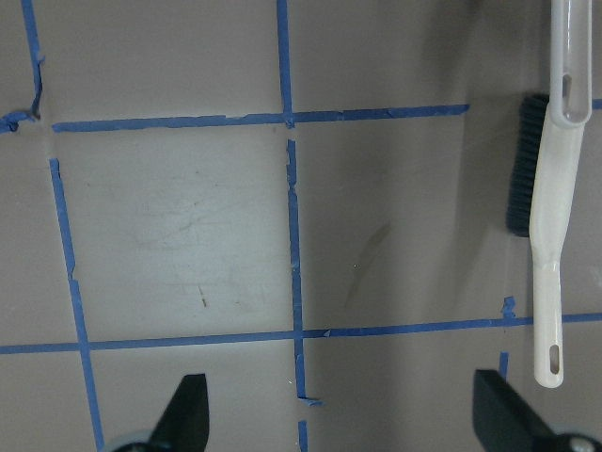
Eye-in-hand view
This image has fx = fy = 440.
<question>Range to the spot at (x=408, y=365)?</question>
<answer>Looks like 20.1 in.</answer>
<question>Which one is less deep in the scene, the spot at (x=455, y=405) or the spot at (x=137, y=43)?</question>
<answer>The spot at (x=137, y=43) is in front.</answer>
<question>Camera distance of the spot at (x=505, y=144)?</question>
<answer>17.9 in from the camera.</answer>
